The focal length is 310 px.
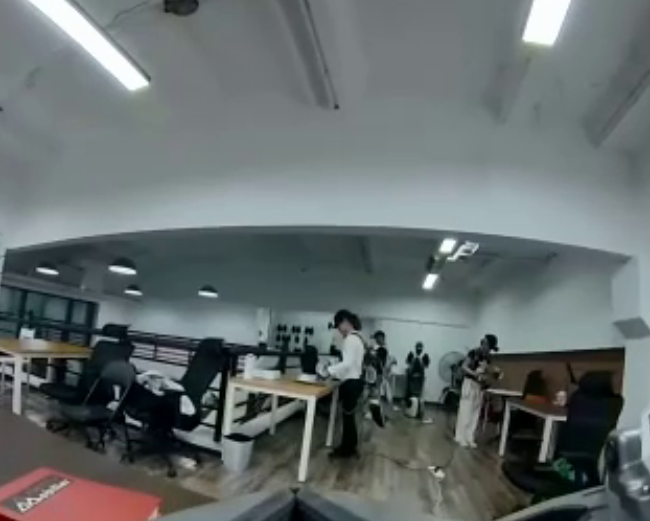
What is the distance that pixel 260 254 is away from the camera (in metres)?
4.902

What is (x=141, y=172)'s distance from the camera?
124.91 inches

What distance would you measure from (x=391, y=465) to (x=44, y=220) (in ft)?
17.120

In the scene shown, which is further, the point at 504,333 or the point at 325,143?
the point at 504,333

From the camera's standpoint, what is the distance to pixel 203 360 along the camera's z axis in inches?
93.58

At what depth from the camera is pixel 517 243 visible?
243.7 cm

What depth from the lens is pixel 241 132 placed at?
9.936 feet

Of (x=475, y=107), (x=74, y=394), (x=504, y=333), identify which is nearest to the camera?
(x=74, y=394)

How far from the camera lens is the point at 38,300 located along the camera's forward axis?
402.3cm

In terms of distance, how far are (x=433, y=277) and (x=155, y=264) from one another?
14.616ft

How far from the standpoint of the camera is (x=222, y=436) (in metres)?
2.201

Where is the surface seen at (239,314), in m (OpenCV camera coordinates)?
(-1.285, 0.791, 4.571)

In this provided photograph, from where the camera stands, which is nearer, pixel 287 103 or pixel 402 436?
pixel 287 103

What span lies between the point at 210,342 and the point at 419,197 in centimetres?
208.7

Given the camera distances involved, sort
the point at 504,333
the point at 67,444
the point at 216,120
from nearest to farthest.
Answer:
1. the point at 67,444
2. the point at 216,120
3. the point at 504,333

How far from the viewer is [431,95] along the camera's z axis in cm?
275.1

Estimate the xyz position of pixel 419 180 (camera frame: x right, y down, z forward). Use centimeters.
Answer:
(75.3, -65.1, 258.4)

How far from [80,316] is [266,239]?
10.958 ft

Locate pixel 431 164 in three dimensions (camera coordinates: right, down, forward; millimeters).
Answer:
(868, -803, 2612)

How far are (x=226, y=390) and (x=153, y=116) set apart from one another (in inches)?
120.60

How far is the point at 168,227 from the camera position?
2.904 m

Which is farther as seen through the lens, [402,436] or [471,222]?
[402,436]

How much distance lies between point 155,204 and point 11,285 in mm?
3806
